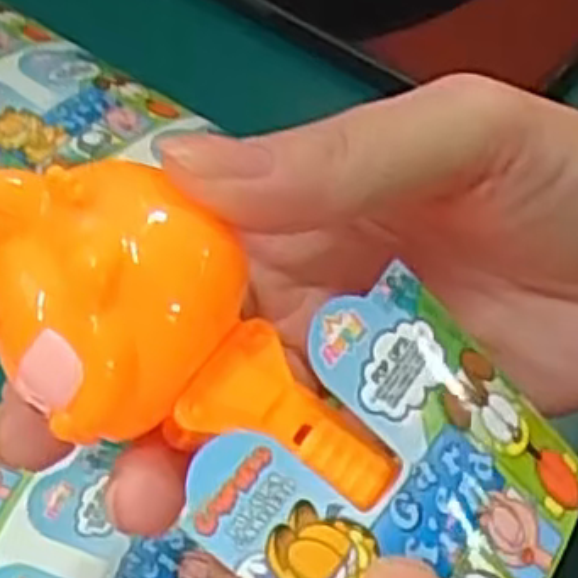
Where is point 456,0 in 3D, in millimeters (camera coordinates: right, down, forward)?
(66, -114, 433)

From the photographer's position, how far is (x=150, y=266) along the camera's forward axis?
171mm

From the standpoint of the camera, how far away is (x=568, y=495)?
192 millimetres

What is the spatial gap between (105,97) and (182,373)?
20.5 cm

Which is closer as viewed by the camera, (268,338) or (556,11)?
(268,338)

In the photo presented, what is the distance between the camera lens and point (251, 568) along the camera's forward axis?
170 millimetres

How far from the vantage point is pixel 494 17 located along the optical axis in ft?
1.401

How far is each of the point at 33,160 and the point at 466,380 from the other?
198 millimetres

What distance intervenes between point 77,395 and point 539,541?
0.263 ft

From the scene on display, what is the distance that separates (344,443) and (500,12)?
0.285 m

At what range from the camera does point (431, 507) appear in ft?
0.584

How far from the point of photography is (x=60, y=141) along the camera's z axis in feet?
1.141

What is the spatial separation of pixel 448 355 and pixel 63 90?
21.7cm

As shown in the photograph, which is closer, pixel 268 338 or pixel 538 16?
pixel 268 338

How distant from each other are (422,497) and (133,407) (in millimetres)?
49

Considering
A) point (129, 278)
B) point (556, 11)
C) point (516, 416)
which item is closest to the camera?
point (129, 278)

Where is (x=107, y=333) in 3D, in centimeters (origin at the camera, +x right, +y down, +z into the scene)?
(-2.8, 0.7, 17.0)

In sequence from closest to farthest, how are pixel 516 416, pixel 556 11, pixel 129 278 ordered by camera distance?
1. pixel 129 278
2. pixel 516 416
3. pixel 556 11

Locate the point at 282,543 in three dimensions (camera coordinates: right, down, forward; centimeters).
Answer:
(-0.1, 3.9, 17.1)

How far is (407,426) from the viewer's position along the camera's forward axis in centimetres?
18.1

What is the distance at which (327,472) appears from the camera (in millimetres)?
179

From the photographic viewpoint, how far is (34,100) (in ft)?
1.183
